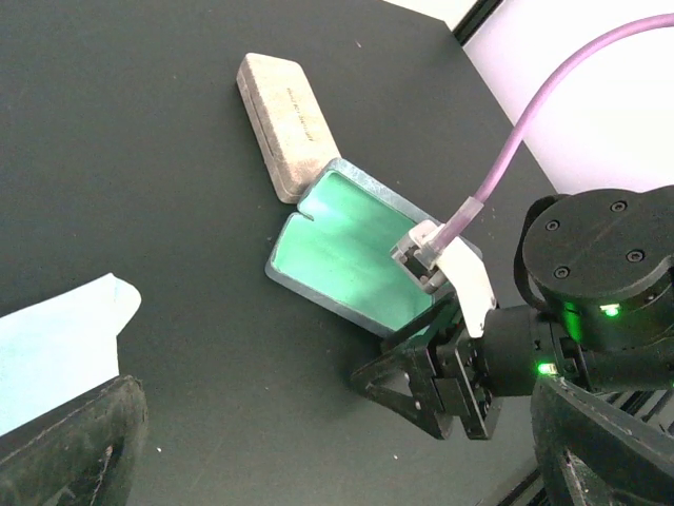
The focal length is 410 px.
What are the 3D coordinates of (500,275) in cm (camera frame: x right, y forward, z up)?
(20.1, 50.8, -2.4)

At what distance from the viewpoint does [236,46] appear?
1.498ft

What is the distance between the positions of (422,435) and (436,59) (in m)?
0.626

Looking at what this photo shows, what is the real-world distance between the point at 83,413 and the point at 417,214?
0.292 meters

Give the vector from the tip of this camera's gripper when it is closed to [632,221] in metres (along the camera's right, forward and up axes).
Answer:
(0.124, 0.077, 0.048)

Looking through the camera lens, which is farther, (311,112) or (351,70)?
(351,70)

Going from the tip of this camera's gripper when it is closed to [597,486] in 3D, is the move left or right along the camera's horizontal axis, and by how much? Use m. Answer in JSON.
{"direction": "right", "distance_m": 0.049}

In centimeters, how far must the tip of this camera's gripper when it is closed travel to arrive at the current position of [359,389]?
22.6

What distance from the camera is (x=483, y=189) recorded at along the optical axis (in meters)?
0.238

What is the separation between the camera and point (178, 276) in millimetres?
301

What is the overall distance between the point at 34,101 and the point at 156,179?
0.102 meters

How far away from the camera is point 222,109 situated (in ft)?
1.317

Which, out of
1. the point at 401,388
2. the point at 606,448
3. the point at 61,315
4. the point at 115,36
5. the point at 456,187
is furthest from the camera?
the point at 456,187

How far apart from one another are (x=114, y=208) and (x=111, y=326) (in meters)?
0.091

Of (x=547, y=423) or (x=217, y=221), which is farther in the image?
(x=217, y=221)

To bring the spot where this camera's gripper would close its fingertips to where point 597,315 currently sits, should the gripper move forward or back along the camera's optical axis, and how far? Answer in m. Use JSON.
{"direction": "forward", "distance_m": 0.079}

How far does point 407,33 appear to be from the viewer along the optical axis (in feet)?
2.316

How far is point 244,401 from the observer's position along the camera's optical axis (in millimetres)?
284

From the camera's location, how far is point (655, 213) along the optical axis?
0.553 ft

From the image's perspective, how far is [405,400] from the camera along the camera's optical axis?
0.283 m

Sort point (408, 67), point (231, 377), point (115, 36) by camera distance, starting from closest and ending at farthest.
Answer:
point (231, 377), point (115, 36), point (408, 67)

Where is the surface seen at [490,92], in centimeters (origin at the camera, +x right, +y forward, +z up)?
(28.8, 77.3, 30.9)

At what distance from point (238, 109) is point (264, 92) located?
39 millimetres

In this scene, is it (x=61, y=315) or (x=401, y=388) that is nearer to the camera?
(x=61, y=315)

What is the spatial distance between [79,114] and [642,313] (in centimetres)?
38.8

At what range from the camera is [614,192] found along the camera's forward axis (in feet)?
0.605

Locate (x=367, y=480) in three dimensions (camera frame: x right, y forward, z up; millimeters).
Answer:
(22, 301, -165)
